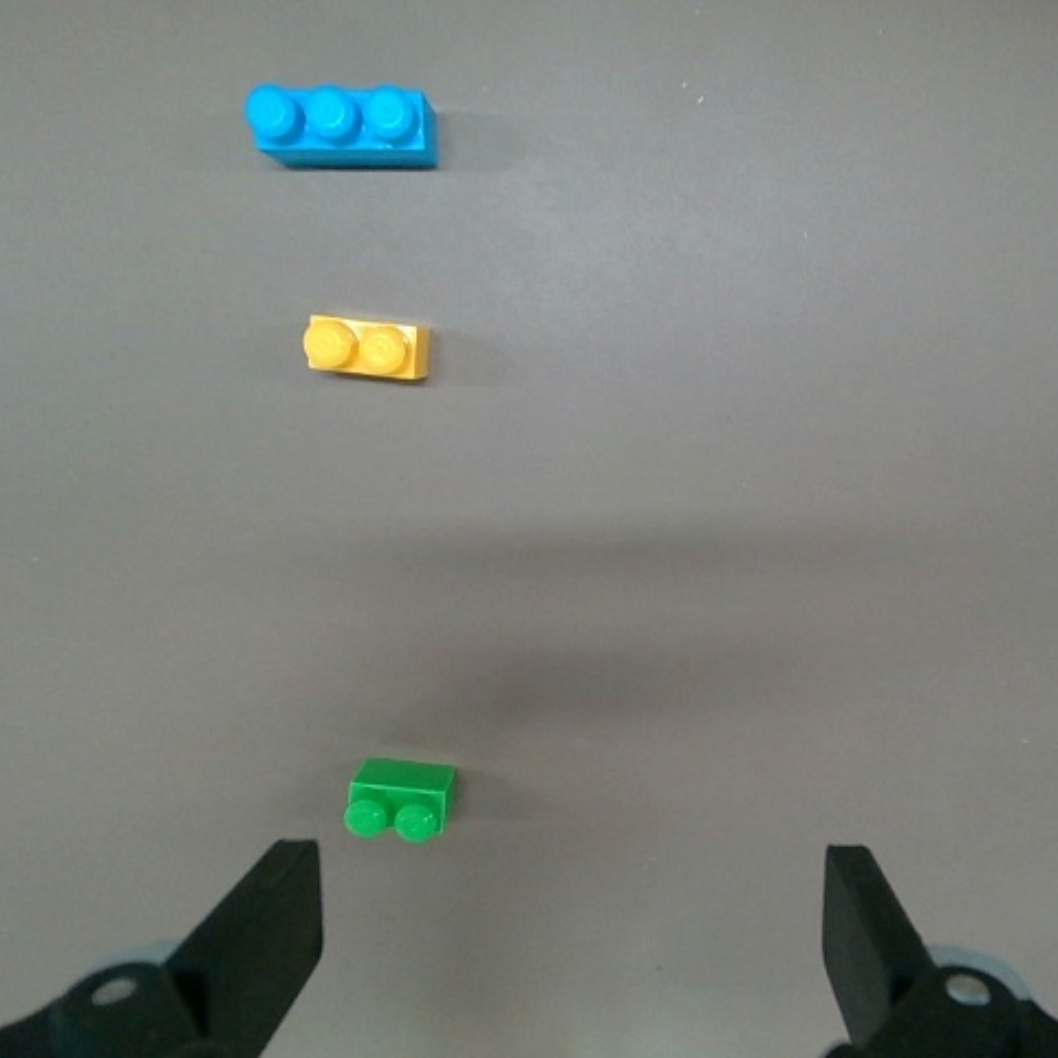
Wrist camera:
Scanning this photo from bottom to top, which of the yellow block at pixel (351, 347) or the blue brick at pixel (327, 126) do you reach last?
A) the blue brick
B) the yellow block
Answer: A) the blue brick
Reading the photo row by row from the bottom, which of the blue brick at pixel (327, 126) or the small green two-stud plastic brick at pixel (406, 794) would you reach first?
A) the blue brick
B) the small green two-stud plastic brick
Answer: B) the small green two-stud plastic brick
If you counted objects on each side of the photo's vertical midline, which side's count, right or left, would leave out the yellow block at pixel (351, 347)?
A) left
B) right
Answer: B) right
